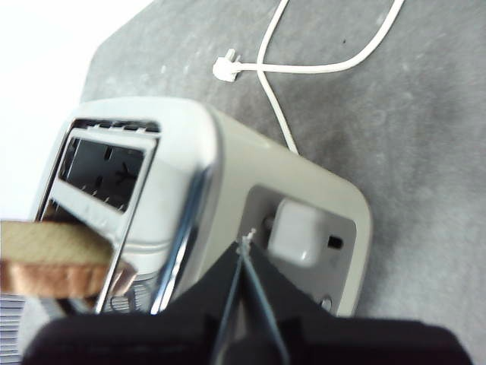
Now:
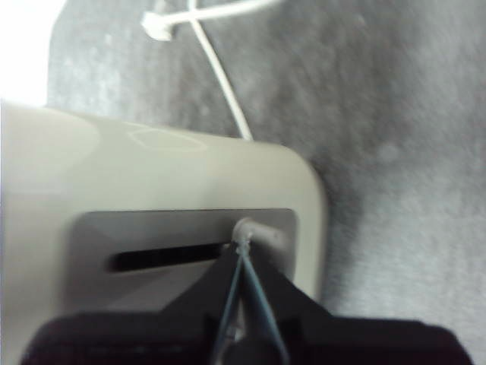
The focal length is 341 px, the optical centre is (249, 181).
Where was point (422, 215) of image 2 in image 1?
[447, 242]
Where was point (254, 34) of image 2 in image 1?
[314, 90]
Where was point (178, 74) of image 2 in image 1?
[235, 110]
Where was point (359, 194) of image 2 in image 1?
[396, 222]
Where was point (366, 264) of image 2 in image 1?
[397, 277]
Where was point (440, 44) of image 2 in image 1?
[470, 123]
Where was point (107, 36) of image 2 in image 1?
[162, 66]
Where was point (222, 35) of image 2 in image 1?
[284, 87]
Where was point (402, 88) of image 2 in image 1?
[438, 149]
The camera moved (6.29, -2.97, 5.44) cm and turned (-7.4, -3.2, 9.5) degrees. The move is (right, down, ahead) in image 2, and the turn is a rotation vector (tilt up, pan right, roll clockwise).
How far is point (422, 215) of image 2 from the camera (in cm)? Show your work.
In image 1: (447, 242)
Lens distortion: small
Without the rotation = (447, 242) rotated by (7.4, 3.2, -9.5) degrees = (475, 163)
Shift in x = 475 − 422 = 53 px
Pixels from centre = 475 − 249 = 226 px
Depth = (focal length × move right − pixels from centre × move ahead) / shift = (341 × 6.29 − 226 × 5.44) / 53 = (2144.89 − 1229.44) / 53 = 915.45 / 53 = 17.3 cm
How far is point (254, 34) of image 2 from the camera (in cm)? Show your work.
In image 1: (314, 90)
Lens distortion: small
Without the rotation = (314, 90) rotated by (7.4, 3.2, -9.5) degrees = (317, 28)
Shift in x = 317 − 254 = 63 px
Pixels from centre = 317 − 249 = 68 px
Depth = (focal length × move right − pixels from centre × move ahead) / shift = (341 × 6.29 − 68 × 5.44) / 63 = (2144.89 − 369.92) / 63 = 1774.97 / 63 = 28.2 cm
